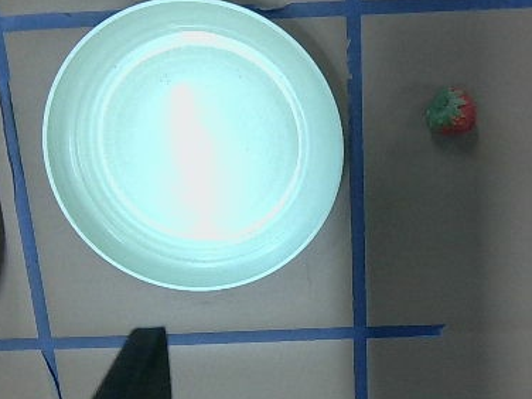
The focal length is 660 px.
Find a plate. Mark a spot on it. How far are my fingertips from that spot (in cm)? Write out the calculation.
Where the fingertips would meet: at (365, 344), depth ≈ 15.9 cm
Plate: at (191, 123), depth ≈ 44.8 cm
Forward = object depth − fingertip depth = 44.8 − 15.9 = 28.9 cm
Right of the fingertips ≈ -9.7 cm
Down from the fingertips ≈ -7.9 cm
Distance = √(forward² + right² + down²) = √(28.9² + (-9.7)² + (-7.9)²) = 31.5 cm
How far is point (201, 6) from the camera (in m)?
0.41
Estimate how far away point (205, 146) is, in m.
0.45
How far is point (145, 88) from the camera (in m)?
0.44
